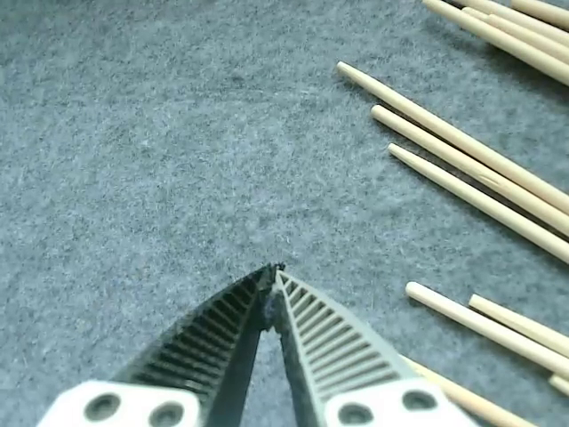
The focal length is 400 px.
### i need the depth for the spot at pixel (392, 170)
164 mm or so.

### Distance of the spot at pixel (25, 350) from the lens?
It's 195 mm away.

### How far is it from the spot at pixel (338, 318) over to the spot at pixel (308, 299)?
13 mm or so.

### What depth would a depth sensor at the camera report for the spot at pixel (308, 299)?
I'd estimate 113 mm.

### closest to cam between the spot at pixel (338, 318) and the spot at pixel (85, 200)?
The spot at pixel (338, 318) is nearer the lens.

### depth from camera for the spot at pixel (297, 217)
Close to 171 mm.

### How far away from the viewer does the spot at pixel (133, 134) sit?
Close to 218 mm.

